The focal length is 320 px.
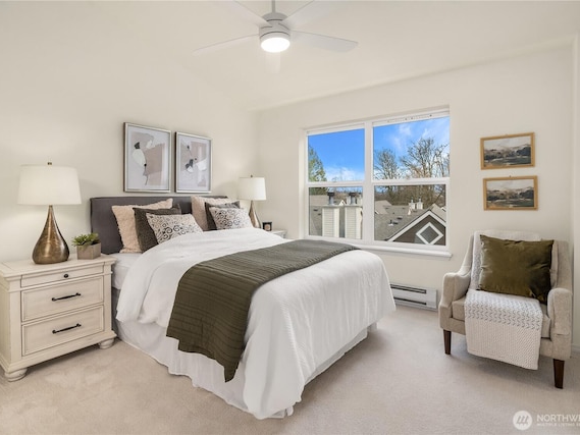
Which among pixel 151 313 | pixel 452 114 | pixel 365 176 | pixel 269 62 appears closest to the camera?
pixel 151 313

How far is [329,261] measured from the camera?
241 cm

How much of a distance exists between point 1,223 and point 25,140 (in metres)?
0.69

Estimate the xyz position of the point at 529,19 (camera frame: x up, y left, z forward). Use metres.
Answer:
(1.54, -1.87, 2.57)

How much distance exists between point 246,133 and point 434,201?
272 cm

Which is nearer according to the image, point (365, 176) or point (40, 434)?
point (40, 434)

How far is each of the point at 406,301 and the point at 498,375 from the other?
142 cm

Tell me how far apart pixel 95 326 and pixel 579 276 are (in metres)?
3.86

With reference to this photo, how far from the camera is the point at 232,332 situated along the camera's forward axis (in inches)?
65.6

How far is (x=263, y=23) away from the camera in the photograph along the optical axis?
2117mm

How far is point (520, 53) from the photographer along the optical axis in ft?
9.73

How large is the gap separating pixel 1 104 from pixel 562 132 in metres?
4.59

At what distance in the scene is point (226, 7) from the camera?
192cm

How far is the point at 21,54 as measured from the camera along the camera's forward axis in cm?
251

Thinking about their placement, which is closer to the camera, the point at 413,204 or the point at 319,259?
the point at 319,259

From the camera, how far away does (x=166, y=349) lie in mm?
2266

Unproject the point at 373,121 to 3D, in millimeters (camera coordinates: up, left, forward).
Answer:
(1180, -1025, 3997)

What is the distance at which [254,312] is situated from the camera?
170 cm

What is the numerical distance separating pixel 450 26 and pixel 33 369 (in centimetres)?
420

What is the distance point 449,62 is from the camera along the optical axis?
3199 millimetres

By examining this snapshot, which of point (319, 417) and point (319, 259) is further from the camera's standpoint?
point (319, 259)

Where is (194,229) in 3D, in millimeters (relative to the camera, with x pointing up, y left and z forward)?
(-117, 917, 3039)

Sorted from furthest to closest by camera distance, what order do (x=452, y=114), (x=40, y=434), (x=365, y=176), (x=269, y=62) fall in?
1. (x=365, y=176)
2. (x=452, y=114)
3. (x=269, y=62)
4. (x=40, y=434)
